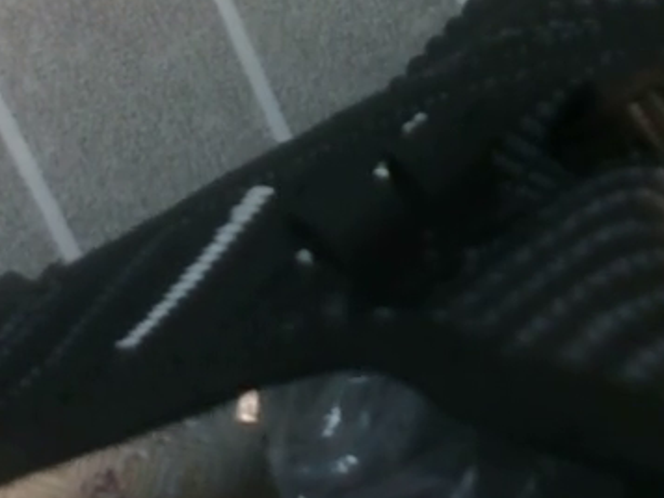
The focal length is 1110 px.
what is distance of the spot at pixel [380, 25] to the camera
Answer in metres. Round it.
0.18

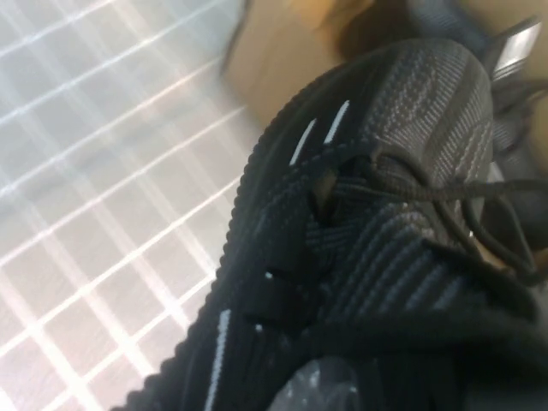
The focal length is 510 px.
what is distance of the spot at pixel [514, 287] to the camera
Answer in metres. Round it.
0.11

